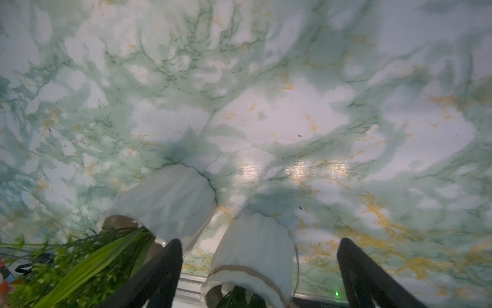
The along-axis distance from the fingertips to the potted gypsophila located at <252, 263> works out to 3.8 centimeters.
Laterally, the potted gypsophila located at <252, 263> lies away from the gripper tips by 0.2 centimeters to the left.
To be level with the leaf located at <93, 264>, the gripper must still advance 1.4 centimeters.
In my own camera frame, to point at the leaf located at <93, 264> I have to go down.
To center on the leaf located at <93, 264>, the arm must translate left.
